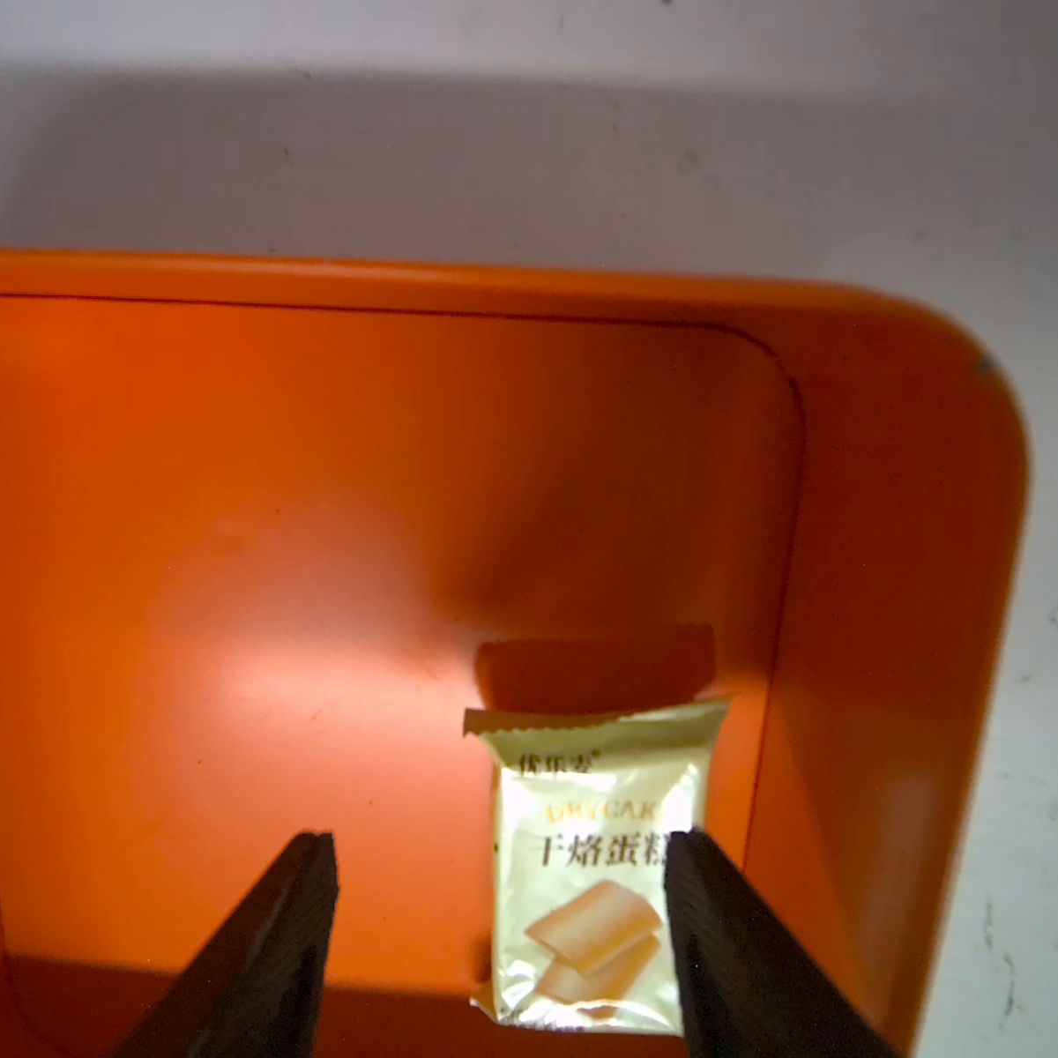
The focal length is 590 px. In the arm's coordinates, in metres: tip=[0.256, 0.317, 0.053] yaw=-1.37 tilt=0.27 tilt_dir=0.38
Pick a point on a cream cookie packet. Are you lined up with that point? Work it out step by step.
Cream cookie packet: at (600, 824)
Going straight down, the gripper lands at: (503, 765)
Error right in the image ≈ 0.020 m
Error up in the image ≈ -0.011 m
Image right, in the arm's axes = (cos(yaw), sin(yaw)) = (cos(-1.37), sin(-1.37)) = (0.199, -0.980)
Image up, in the arm's axes = (-sin(yaw), cos(yaw)) = (0.980, 0.199)
Move = error right × image right + error up × image up = 0.020 × (0.199, -0.980) + (-0.011) × (0.980, 0.199) = (-0.007, -0.022) m
Goal = tip + move = (0.256, 0.317) + (-0.007, -0.022) = (0.249, 0.295) m
Distance to move = √((-0.007)² + (-0.022)²) = 0.023 m
Lined up (within 0.02 m)? 0.023 ≥ 0.02, so no
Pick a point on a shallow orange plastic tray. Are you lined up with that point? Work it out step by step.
Shallow orange plastic tray: at (287, 567)
Going straight down, the gripper lands at: (503, 765)
Error right in the image ≈ -0.047 m
Error up in the image ≈ 0.034 m
Image right, in the arm's axes = (cos(yaw), sin(yaw)) = (cos(-1.37), sin(-1.37)) = (0.199, -0.980)
Image up, in the arm's axes = (-sin(yaw), cos(yaw)) = (0.980, 0.199)
Move = error right × image right + error up × image up = -0.047 × (0.199, -0.980) + 0.034 × (0.980, 0.199) = (0.024, 0.053) m
Goal = tip + move = (0.256, 0.317) + (0.024, 0.053) = (0.280, 0.370) m
Distance to move = √(0.024² + 0.053²) = 0.058 m
Lined up (within 0.02 m)? 0.058 ≥ 0.02, so no
